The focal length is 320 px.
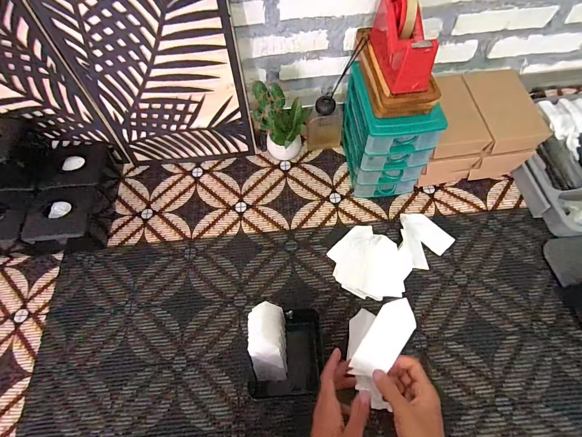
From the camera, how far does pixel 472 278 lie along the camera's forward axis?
632 millimetres

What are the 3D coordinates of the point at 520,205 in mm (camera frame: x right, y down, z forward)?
(496, -27, 700)

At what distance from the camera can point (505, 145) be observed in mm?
692

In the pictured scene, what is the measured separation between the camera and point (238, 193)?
0.755 m

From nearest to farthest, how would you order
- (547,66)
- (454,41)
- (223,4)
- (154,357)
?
(223,4)
(154,357)
(454,41)
(547,66)

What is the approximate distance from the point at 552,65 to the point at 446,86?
0.284 m

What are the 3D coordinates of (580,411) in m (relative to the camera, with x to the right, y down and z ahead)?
(0.460, 0.305, 0.513)

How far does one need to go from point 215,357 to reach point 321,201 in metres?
0.385

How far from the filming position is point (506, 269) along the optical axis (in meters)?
0.636

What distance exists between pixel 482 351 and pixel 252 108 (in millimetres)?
665

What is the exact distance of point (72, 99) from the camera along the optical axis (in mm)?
654

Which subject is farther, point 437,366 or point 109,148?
point 109,148

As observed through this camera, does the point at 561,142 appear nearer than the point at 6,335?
No

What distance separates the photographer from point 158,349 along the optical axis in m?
0.597

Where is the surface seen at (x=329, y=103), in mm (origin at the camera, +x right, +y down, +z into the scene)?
(83, -245, 689)

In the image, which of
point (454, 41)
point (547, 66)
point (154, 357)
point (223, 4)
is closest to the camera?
point (223, 4)

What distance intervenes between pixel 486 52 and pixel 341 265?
1.884ft

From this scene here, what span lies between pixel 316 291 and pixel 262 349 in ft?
0.594

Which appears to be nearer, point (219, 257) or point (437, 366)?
point (437, 366)

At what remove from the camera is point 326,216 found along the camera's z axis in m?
0.713

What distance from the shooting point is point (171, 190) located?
2.530ft

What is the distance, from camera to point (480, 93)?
2.354ft

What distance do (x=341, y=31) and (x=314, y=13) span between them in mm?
66
